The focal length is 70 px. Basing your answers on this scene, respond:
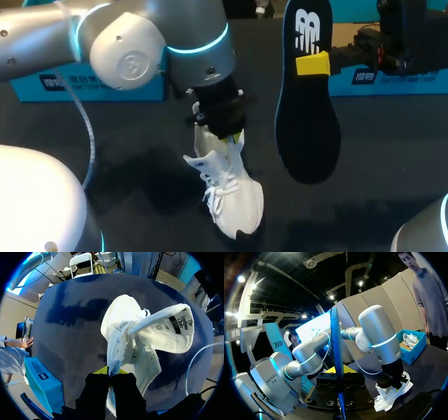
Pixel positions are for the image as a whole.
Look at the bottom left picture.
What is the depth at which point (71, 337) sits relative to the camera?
0.288 m

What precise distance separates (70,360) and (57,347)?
111mm

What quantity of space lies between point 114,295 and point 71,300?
23.1 centimetres

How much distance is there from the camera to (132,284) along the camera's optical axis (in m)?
0.261

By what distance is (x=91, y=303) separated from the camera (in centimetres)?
28.5

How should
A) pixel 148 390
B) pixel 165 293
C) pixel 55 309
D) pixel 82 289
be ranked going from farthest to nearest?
pixel 55 309 → pixel 82 289 → pixel 165 293 → pixel 148 390

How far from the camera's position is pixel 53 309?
0.341 meters

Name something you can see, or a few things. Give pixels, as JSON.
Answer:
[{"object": "shoe", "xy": [140, 339]}]

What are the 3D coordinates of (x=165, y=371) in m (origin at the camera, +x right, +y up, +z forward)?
(0.207, -0.130, 0.203)

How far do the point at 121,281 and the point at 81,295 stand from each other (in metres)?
0.209

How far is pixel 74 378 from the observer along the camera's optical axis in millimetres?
268

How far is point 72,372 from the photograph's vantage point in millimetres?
272

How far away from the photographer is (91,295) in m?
0.291

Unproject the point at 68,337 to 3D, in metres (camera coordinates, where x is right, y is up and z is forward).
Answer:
(-0.191, 0.001, 0.291)

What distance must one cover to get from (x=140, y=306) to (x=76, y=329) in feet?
0.893

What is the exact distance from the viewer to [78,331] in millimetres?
283

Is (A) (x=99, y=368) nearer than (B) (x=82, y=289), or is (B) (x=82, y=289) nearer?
(A) (x=99, y=368)

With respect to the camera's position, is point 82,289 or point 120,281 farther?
point 82,289
